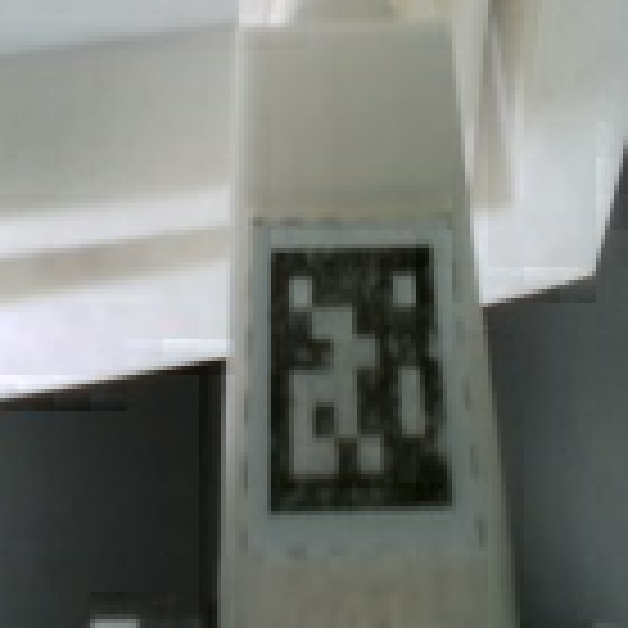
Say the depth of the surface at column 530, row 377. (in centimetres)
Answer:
23.5 cm
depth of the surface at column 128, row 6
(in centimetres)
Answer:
15.5 cm
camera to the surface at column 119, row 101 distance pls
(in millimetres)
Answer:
155 mm
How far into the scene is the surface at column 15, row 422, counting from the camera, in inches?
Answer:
9.1 in
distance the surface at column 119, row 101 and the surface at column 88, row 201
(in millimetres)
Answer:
15 mm
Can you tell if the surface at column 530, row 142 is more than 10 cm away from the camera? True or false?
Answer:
True
